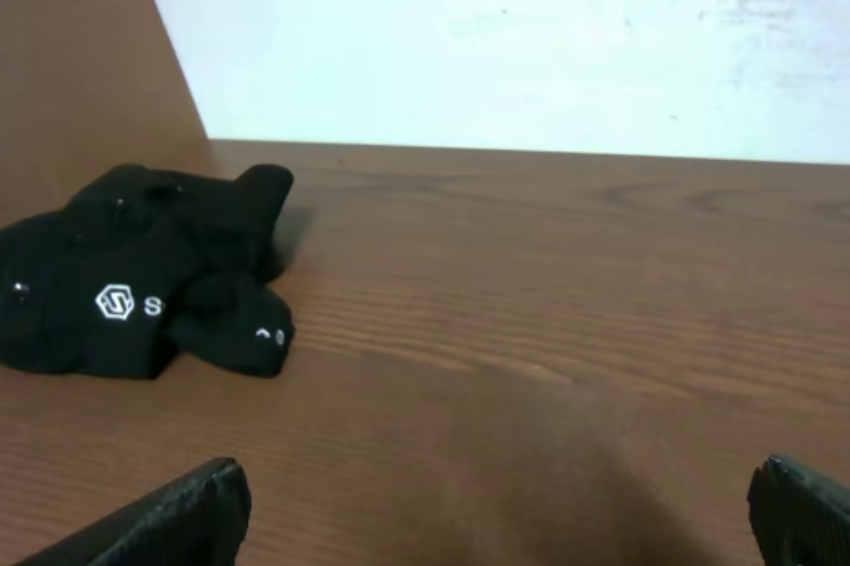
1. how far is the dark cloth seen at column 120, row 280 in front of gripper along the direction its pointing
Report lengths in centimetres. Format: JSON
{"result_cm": 24.1}
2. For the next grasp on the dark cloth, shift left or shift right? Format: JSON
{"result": "left"}
